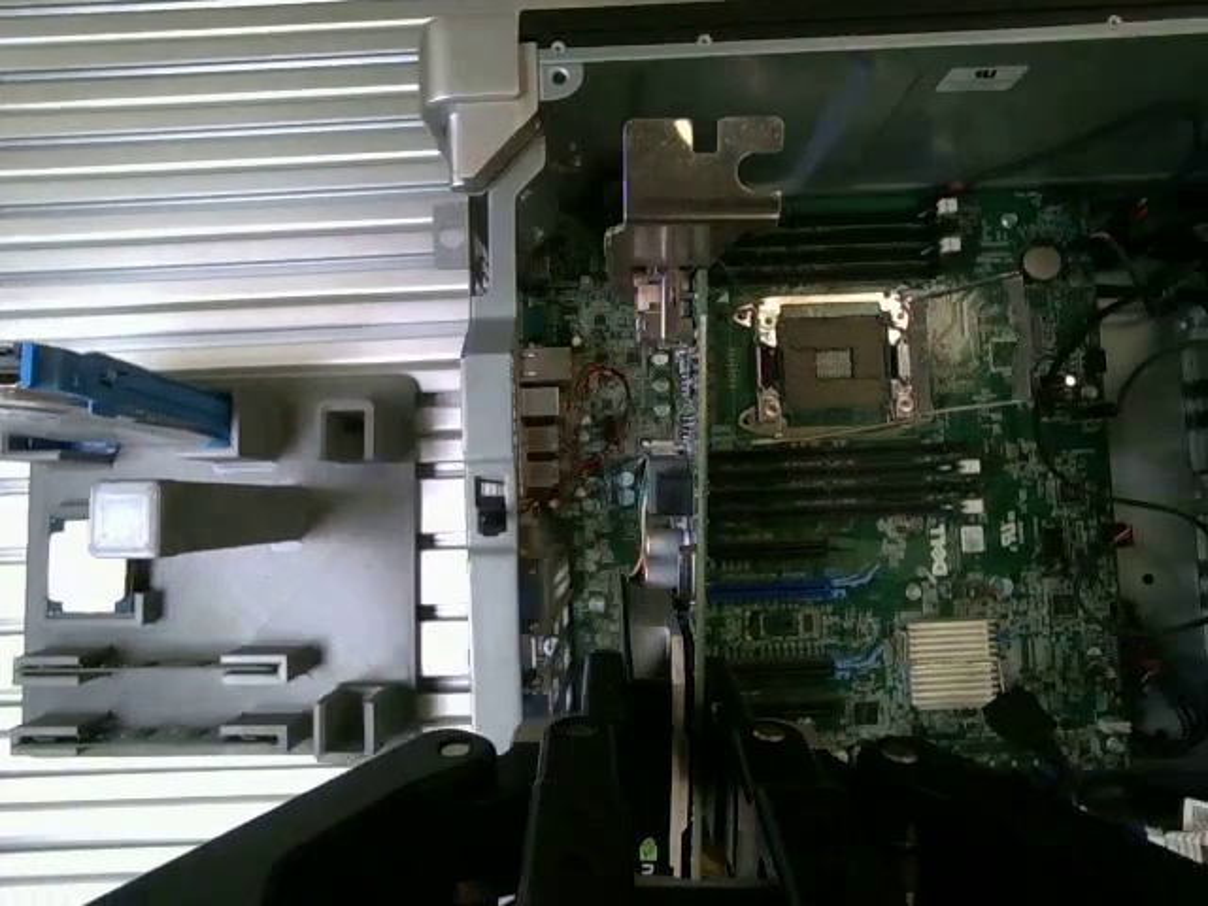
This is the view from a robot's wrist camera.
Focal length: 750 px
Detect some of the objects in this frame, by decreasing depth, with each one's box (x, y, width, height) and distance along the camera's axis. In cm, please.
1. silver heat sink: [906, 619, 94, 91], 37.4 cm
2. green motherboard: [523, 193, 606, 573], 37.1 cm

